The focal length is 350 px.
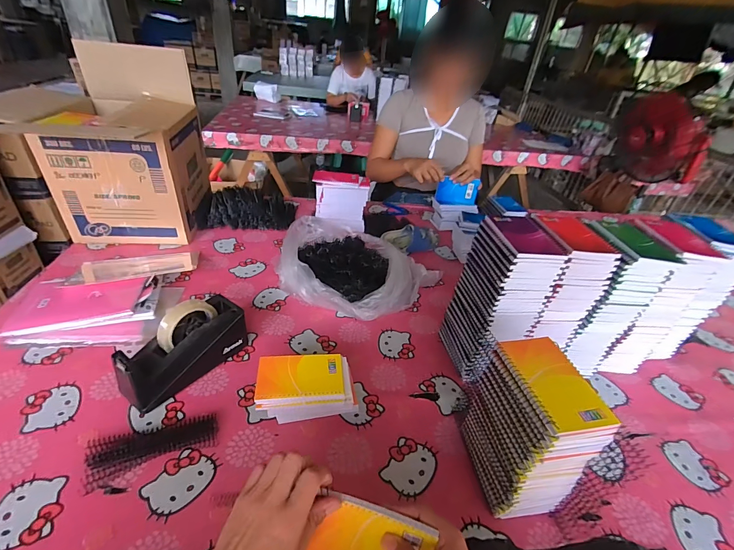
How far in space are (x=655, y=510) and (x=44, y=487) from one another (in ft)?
2.782

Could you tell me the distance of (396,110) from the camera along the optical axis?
49.34 inches

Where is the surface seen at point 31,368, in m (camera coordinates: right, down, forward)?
(-0.577, 0.161, 0.599)

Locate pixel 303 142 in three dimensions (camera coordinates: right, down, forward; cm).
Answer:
(-38.2, -80.0, 209.9)

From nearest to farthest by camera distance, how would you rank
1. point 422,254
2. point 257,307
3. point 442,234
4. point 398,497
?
point 398,497, point 257,307, point 422,254, point 442,234

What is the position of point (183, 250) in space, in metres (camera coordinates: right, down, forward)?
(-0.503, -0.067, 0.953)

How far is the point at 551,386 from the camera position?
41.0 centimetres

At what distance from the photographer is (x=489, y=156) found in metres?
2.363

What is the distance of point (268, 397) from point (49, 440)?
0.318m

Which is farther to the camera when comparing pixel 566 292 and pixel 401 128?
pixel 401 128

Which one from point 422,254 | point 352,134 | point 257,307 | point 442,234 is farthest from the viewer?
point 352,134

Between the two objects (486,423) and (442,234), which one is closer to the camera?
(486,423)

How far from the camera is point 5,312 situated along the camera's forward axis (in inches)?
27.12

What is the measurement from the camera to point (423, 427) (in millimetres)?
579

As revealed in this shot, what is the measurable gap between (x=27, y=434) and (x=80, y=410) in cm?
6.3

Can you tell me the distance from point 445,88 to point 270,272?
916 millimetres

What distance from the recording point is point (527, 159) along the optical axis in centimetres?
238.9

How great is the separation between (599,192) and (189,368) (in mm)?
2591

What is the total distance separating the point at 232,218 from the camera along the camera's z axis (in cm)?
104.2

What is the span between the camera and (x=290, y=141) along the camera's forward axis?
2098mm

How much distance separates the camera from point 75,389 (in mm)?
576

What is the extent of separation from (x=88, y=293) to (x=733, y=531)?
46.79 inches

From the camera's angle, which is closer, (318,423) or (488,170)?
(318,423)
